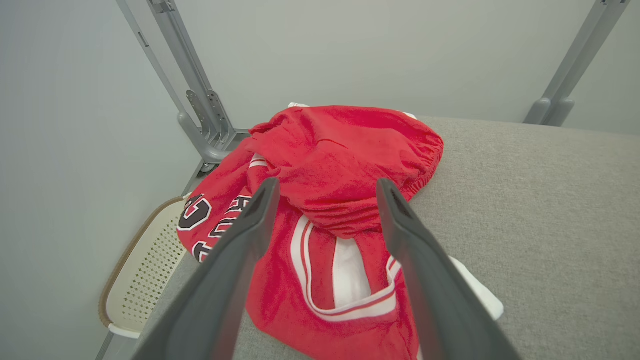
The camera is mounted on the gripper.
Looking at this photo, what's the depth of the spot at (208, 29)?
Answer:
The spot at (208, 29) sits about 57.5 centimeters away.
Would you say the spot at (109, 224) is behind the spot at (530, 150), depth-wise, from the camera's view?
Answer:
Yep.
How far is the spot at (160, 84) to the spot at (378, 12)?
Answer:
Straight line: 52.6 centimeters.
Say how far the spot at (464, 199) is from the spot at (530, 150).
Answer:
Roughly 13.3 centimeters.
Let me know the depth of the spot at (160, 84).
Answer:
The spot at (160, 84) sits about 57.0 centimeters away.
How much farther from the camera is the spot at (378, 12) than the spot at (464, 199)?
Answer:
Estimated 25.2 centimeters.
